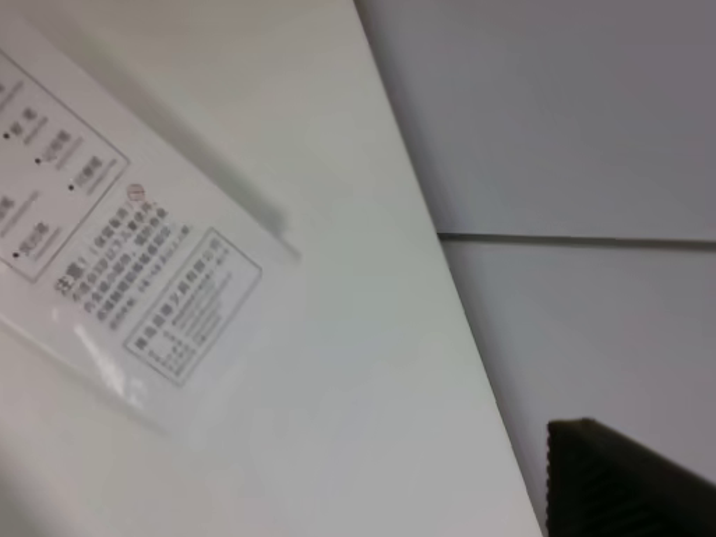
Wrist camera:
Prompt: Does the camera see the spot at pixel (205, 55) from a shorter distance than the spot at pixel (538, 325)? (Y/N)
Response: Y.

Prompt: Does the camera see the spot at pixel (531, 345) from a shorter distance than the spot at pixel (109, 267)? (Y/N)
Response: N.

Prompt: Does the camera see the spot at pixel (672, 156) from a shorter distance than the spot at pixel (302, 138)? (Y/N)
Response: Y.

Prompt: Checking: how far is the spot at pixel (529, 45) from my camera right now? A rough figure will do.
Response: Around 0.29m.

